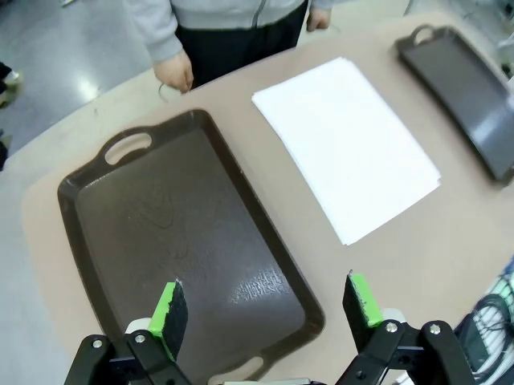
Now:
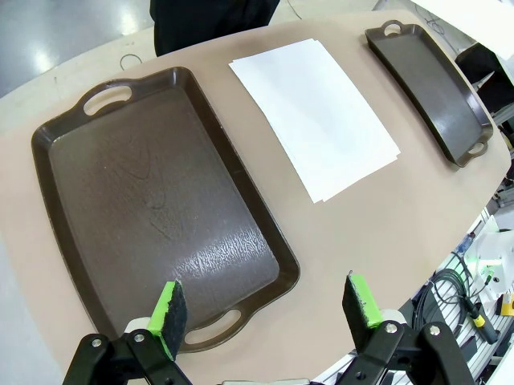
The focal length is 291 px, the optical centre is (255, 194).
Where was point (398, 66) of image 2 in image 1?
[433, 78]
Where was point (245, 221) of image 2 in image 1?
[269, 269]
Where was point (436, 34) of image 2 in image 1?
[473, 31]
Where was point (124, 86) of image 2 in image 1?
[142, 133]
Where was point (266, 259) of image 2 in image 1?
[291, 308]
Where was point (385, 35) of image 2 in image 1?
[416, 44]
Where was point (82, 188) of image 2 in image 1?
[108, 238]
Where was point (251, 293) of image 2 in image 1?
[276, 341]
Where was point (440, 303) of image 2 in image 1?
[484, 331]
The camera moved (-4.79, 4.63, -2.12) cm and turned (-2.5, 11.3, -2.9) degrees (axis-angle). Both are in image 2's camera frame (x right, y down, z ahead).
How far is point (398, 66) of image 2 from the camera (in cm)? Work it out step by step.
Same point in image 1: (433, 78)
Lens distortion: too large to triangulate
Depth by eye ≈ 59.5 cm
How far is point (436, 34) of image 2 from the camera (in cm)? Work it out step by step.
Same point in image 1: (473, 31)
Lens distortion: too large to triangulate
Depth by eye ≈ 219.2 cm
